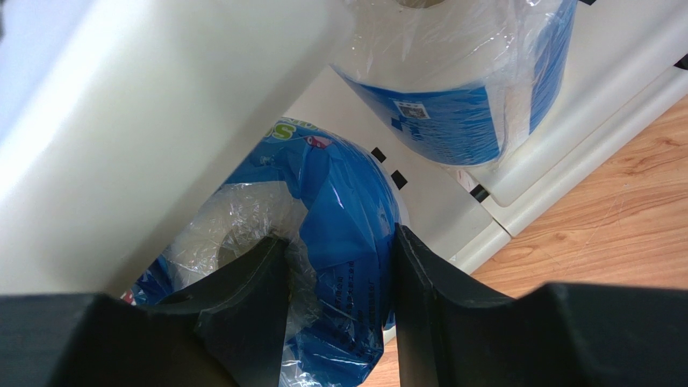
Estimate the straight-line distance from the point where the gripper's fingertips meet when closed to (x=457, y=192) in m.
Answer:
0.102

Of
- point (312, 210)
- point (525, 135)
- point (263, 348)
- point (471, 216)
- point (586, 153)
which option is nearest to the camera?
point (263, 348)

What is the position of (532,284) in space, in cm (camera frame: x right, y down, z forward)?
(21.5, 10.3, 38.4)

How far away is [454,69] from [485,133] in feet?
0.159

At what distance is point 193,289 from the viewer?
0.081 m

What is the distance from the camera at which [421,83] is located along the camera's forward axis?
13.3 centimetres

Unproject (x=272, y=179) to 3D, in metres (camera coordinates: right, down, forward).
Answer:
(-0.025, -0.005, 0.129)

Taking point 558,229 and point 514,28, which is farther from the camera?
point 558,229

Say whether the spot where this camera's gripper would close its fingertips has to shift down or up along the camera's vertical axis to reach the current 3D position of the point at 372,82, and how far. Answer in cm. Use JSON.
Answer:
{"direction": "up", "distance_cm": 6.3}

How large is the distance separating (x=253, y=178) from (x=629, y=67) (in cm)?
21.0

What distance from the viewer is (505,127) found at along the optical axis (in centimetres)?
16.5

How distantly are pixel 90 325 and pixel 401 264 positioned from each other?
0.279 feet

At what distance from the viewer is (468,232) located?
0.709 feet

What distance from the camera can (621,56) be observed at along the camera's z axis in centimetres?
19.1

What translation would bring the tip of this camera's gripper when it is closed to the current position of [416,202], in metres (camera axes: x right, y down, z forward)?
(0.051, -0.010, 0.079)

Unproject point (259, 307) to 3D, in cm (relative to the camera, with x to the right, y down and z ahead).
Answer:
(-2.2, 3.1, 9.3)

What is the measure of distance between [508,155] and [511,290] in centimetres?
25.3

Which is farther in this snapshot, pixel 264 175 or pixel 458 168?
pixel 458 168

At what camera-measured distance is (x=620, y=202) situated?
362 mm

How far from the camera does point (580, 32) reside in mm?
203

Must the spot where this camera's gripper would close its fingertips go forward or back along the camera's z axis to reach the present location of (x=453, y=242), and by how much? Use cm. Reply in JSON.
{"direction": "forward", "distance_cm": 6.9}

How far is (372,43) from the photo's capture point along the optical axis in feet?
0.456

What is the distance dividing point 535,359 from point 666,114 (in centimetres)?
46.5

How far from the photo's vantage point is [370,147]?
0.834 feet

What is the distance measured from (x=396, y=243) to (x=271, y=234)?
0.046 meters

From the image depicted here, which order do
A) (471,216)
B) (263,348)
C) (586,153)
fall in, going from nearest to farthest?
1. (263,348)
2. (471,216)
3. (586,153)

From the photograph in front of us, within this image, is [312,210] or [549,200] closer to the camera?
[312,210]
